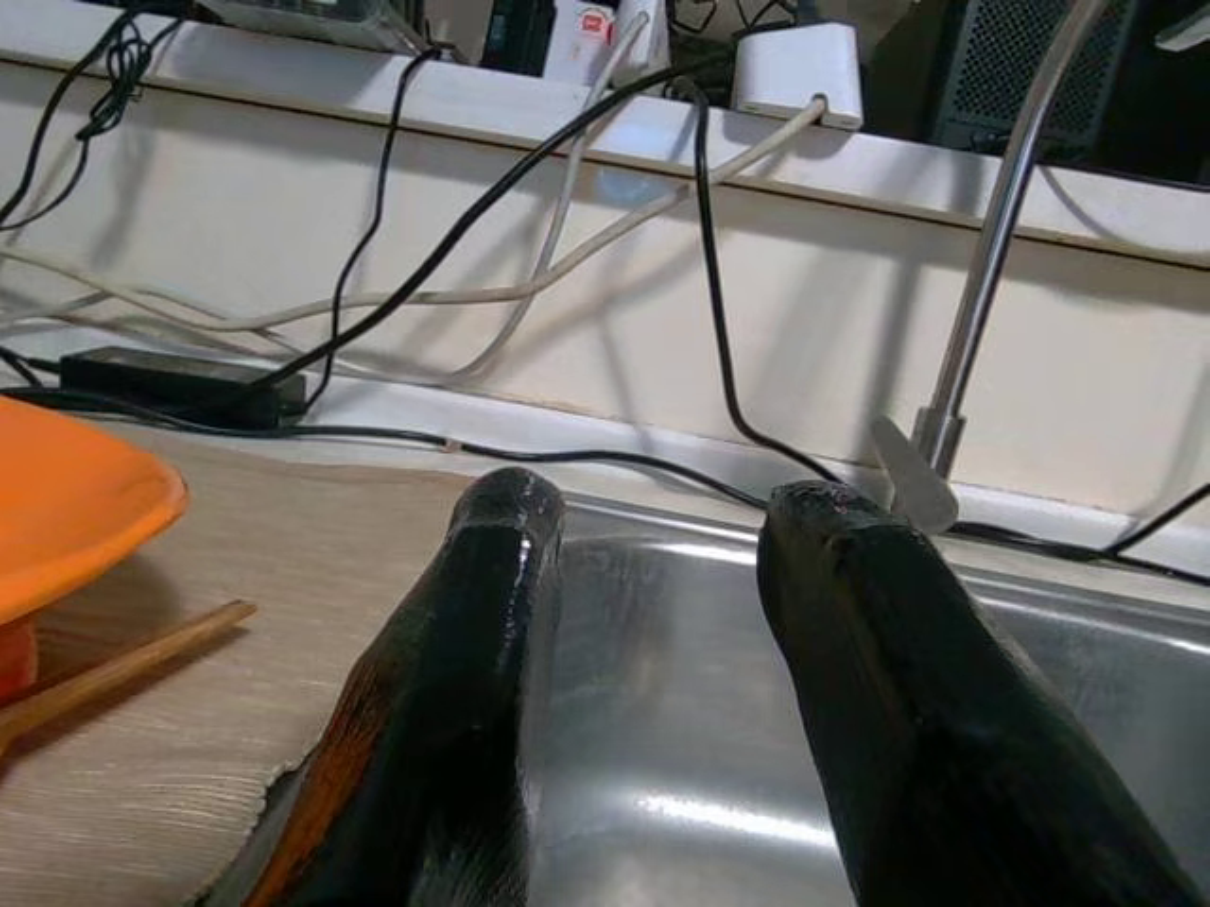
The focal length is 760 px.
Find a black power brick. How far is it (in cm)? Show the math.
Pixel: (208, 392)
Edge pixels: (61, 369), (302, 407)
Size in pixels = √((302 − 61)² + (407 − 369)²) = 244 px
Physical size ≈ 14.3 cm
Depth = focal length × physical size / size in pixels = 760 × 14.3 / 244 = 44.5 cm
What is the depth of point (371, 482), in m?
0.399
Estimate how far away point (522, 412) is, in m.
0.517
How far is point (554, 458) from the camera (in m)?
0.508
